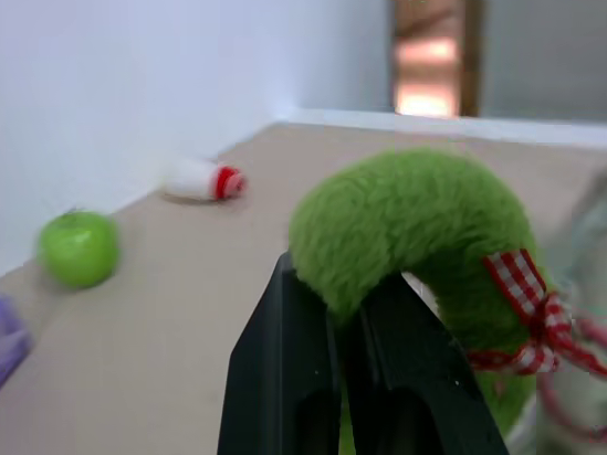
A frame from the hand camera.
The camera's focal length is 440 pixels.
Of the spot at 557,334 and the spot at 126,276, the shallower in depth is the spot at 557,334.
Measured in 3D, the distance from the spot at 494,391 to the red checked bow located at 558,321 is 2.0 cm.
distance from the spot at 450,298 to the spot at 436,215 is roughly 2.1 cm
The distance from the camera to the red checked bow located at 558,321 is 7.9 cm.
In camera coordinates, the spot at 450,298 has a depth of 8.5 cm.
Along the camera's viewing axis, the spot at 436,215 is 7.4 cm out.
